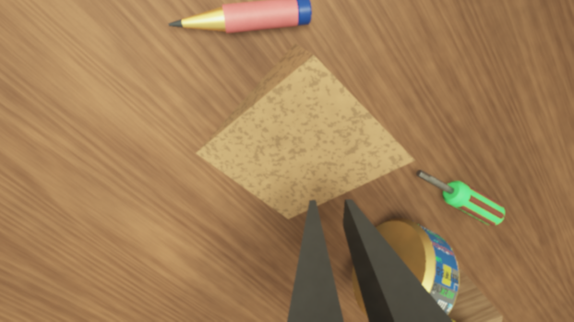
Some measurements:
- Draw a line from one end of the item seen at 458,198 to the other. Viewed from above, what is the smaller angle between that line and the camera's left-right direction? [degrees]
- 32°.
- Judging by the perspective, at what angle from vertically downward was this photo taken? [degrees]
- 28°.
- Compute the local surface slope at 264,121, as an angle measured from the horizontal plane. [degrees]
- 26°.
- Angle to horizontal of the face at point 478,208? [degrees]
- 6°.
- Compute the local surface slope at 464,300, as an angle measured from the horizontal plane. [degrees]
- 90°.
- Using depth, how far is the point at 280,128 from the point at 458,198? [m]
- 0.169 m.
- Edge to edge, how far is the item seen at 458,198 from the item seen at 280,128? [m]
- 0.046 m.
